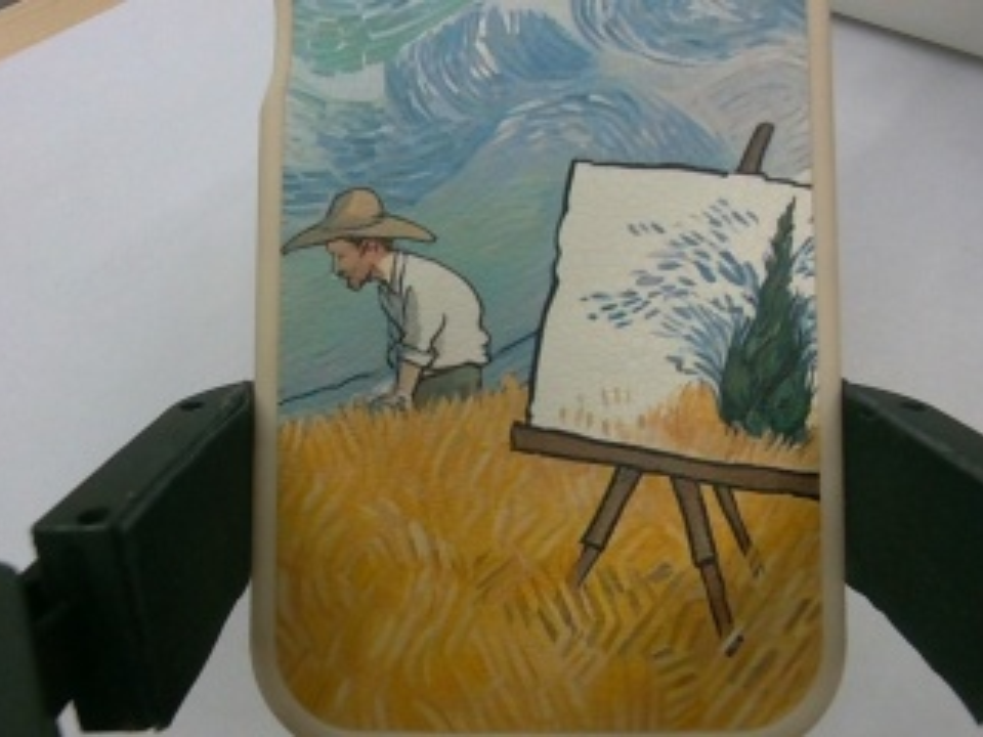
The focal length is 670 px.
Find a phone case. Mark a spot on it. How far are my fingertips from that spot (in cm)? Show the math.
Where the fingertips would meet: pixel (542, 413), depth ≈ 11.4 cm
Phone case: pixel (551, 449), depth ≈ 8.1 cm
Ahead = object depth − fingertip depth = 8.1 − 11.4 = -3.3 cm
Right of the fingertips ≈ -0.2 cm
Down from the fingertips ≈ 0.2 cm
Straight-line distance = √(ahead² + right² + down²) = √((-3.3)² + (-0.2)² + 0.2²) = 3.3 cm
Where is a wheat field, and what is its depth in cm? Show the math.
Pixel: (443, 637)
Edge pixels: (278, 555), (818, 555)
Size in pixels = 818 − 278 = 540 px
Real size ≈ 6.6 cm
Distance = focal length × real size / size in pixels = 670 × 6.6 / 540 = 8.2 cm
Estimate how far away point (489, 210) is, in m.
0.083
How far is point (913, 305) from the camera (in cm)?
20.9
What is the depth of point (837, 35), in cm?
29.2
